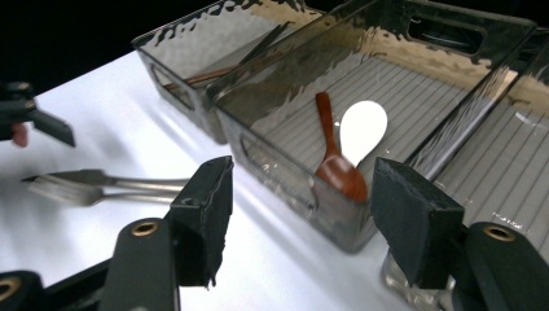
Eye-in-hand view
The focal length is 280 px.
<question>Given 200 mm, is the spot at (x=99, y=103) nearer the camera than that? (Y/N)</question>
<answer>N.</answer>
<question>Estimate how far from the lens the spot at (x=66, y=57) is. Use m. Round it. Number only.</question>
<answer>0.54</answer>
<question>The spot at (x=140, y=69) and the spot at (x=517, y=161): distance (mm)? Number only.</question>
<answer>490</answer>
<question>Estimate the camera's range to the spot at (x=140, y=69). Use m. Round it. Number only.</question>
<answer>0.44</answer>
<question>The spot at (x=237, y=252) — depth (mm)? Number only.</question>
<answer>227</answer>
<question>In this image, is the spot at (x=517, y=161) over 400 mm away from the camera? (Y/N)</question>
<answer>N.</answer>
